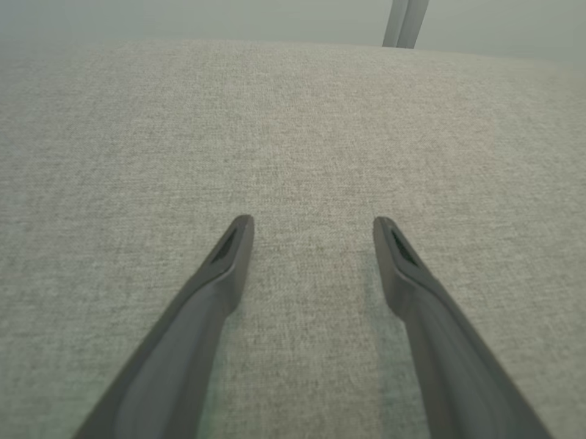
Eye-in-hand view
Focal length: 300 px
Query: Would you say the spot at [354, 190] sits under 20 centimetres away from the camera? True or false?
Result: true
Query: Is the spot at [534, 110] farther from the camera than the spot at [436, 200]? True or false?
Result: true
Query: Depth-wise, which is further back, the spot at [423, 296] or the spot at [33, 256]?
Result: the spot at [33, 256]
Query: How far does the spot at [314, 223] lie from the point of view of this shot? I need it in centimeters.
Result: ~12.2 centimetres
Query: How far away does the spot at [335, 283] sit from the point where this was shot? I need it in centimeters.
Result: ~10.6 centimetres
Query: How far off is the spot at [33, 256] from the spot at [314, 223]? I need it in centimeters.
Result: ~10.3 centimetres
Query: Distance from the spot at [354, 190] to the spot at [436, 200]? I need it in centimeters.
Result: ~3.7 centimetres
